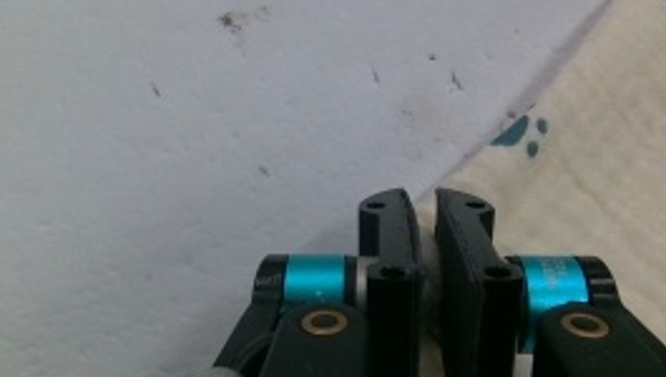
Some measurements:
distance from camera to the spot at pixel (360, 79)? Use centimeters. 13.9 cm
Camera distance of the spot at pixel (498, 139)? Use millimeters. 116 mm
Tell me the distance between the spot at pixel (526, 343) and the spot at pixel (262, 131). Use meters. 0.077 m
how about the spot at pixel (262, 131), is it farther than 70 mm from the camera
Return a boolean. True
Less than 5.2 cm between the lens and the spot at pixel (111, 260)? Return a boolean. False
